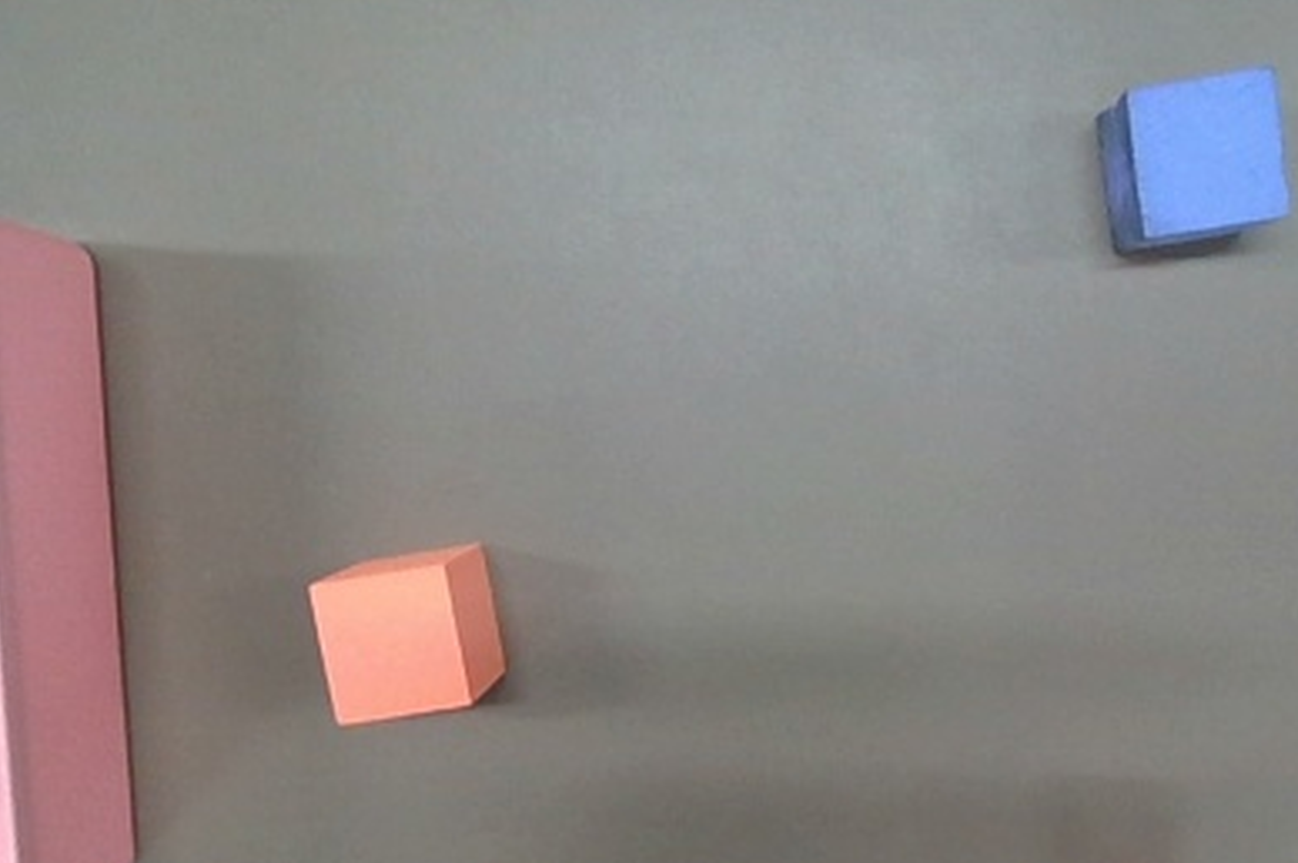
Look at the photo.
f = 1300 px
Input: Dragging a cursor across the photo from the left edge to the right edge, which would it pass first, the block @ <409, 637> or the small sky-blue foam cube @ <1189, 152>?
Output: The block
Input: Would the small sky-blue foam cube @ <1189, 152> mostly fit inside a crop of the image's left half?
Output: No
Input: Suppose a robot must pull the block @ <409, 637>, not push it, so it ends up further off-centre in the image. Which side of the block @ <409, 637> should the gripper hold, left or right?
Output: Left
